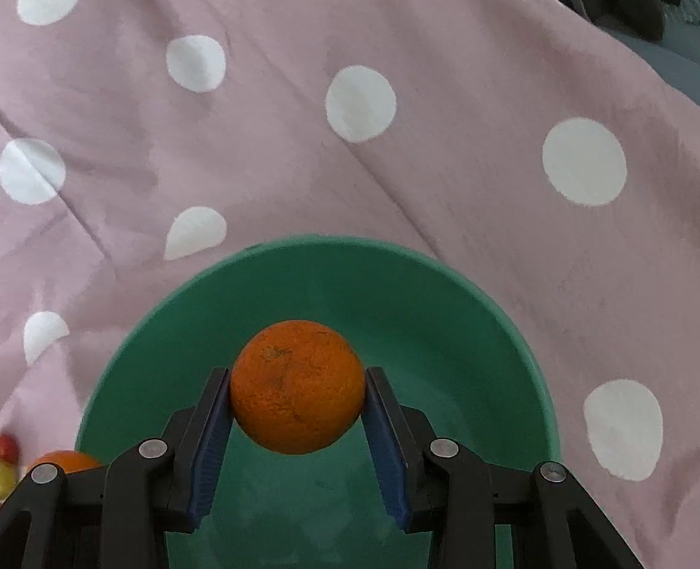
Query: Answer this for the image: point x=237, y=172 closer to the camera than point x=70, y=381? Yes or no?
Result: no
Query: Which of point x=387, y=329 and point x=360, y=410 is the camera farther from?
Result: point x=387, y=329
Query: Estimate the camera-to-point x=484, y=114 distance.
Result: 26.2 centimetres
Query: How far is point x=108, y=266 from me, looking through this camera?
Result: 32.0 centimetres
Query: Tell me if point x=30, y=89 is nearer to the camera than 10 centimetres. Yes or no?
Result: no
